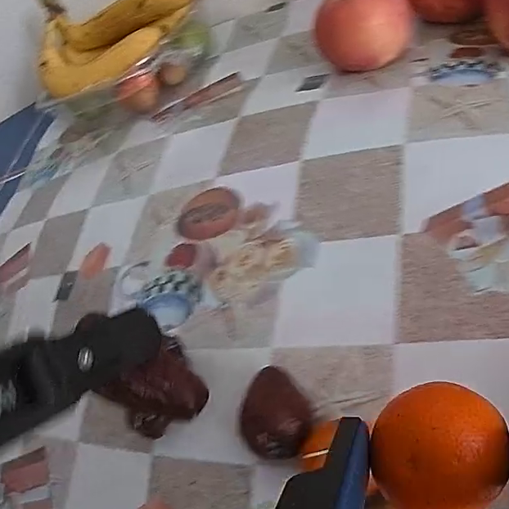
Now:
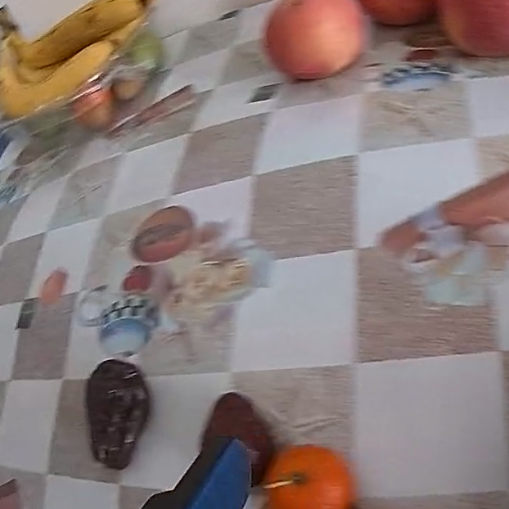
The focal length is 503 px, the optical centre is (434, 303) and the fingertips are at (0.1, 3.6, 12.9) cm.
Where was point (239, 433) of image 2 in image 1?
[278, 406]
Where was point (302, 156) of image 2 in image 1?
[349, 144]
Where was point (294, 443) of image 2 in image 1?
[332, 417]
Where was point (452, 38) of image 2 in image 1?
[498, 36]
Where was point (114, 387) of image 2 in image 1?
[153, 359]
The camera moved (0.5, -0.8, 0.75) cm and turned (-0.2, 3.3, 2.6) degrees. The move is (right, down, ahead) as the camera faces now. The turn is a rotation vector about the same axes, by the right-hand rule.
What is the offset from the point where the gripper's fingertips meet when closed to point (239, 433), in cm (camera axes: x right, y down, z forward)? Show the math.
Same point in image 1: (278, 406)
Lens distortion: too large to triangulate
Depth ≈ 18.6 cm
Right of the camera ≈ -7.8 cm
Down from the camera ≈ 5.2 cm
From the fingertips = (right, down, depth) − fingertips = (-7.8, 5.2, 18.6) − (0.1, 3.6, 12.9) = (-7.9, 1.6, 5.7) cm
Between the fingers? no
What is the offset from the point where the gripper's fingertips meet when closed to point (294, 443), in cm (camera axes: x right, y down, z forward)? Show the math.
Same point in image 1: (332, 417)
Lens distortion: too large to triangulate
Depth ≈ 20.7 cm
Right of the camera ≈ -6.1 cm
Down from the camera ≈ 6.1 cm
From the fingertips = (right, down, depth) − fingertips = (-6.1, 6.1, 20.7) − (0.1, 3.6, 12.9) = (-6.2, 2.5, 7.8) cm
Between the fingers? no
